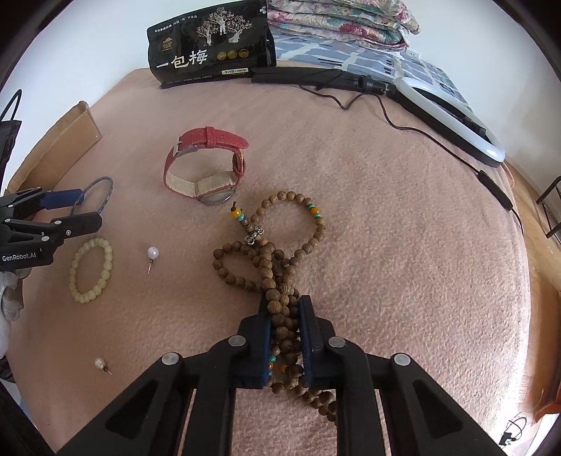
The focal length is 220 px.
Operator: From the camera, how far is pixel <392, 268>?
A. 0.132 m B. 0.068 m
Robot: A
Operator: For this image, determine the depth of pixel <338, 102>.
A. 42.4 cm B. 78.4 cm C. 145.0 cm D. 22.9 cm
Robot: D
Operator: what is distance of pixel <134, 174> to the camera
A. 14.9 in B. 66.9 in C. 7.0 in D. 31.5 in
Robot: C
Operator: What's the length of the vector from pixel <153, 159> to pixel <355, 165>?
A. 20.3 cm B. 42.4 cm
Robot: A
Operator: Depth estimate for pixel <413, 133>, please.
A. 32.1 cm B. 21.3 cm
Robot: B
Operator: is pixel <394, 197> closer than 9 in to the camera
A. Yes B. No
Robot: A
